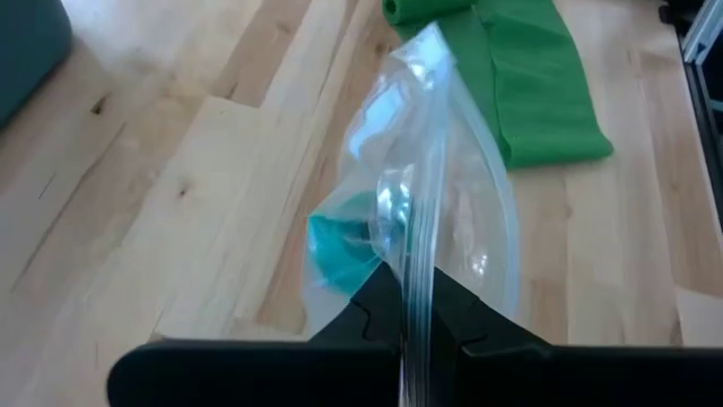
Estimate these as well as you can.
what depth is the green roll at x=540, y=96 at
Measure in centimetres. Answer in a sentence.
Answer:
The depth at the green roll at x=540, y=96 is 34.4 centimetres.
Is distance camera to pixel x=696, y=241 smaller than 16 centimetres?
Answer:
No
How much distance separates the camera from pixel x=376, y=322 in centimetres? Answer in a sentence.
Answer:
The distance from the camera to pixel x=376, y=322 comes out to 6.4 centimetres.
What's the range from the camera to pixel x=606, y=184 in centimetres? Answer in a sentence.
Answer:
The range from the camera to pixel x=606, y=184 is 31.5 centimetres.
quick q: pixel x=644, y=226 under 10 centimetres from the cam?
Answer:
No
